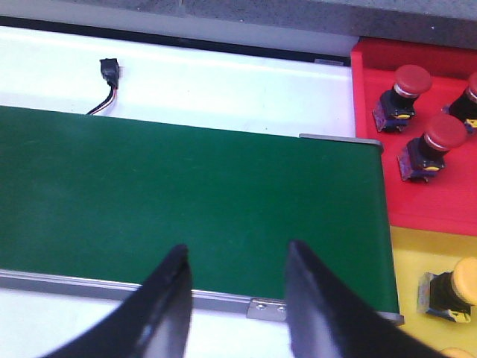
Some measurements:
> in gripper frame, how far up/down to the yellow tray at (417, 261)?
Down: 5 in
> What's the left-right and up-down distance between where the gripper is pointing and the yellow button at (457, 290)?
Right: 6 in, then down: 4 in
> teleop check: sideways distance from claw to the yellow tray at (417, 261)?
Right: 7 in
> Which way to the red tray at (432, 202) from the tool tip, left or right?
Right
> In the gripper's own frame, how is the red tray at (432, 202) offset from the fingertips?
Right: 8 in, then down: 4 in, then forward: 10 in
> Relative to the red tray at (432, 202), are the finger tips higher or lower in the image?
Lower
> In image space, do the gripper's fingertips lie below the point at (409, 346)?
No
